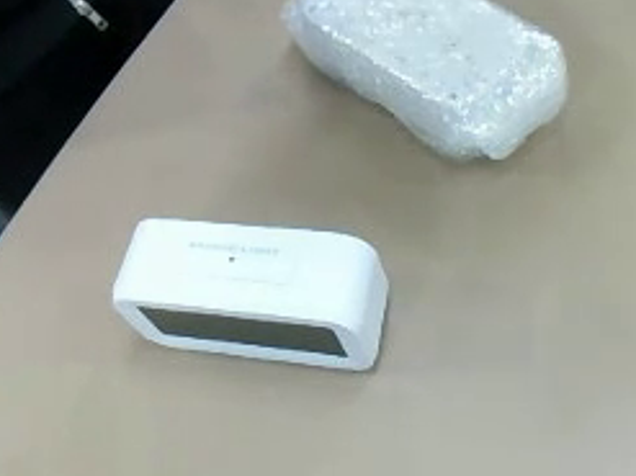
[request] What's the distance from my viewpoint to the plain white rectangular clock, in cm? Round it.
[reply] 45
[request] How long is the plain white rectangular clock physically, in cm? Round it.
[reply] 14
